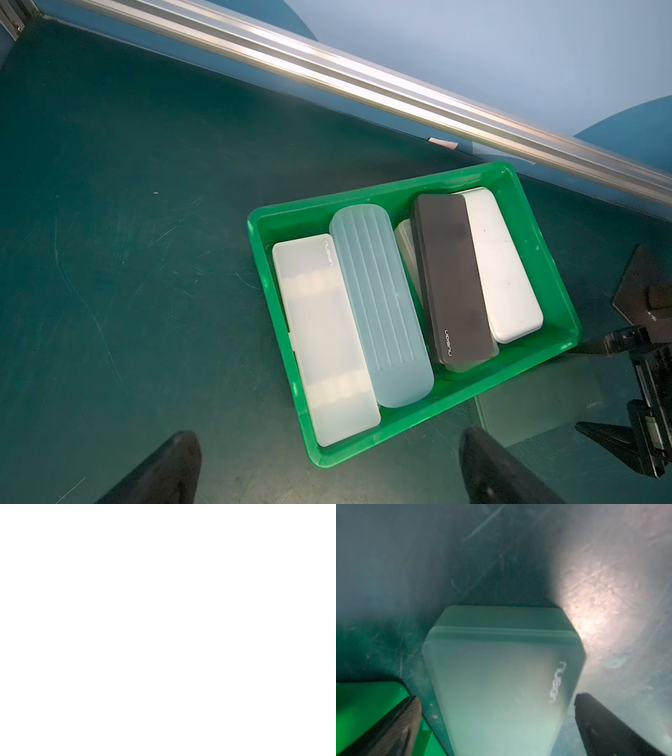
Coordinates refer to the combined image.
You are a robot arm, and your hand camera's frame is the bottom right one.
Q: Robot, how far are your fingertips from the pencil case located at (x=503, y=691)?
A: About 2.2cm from the pencil case located at (x=503, y=691).
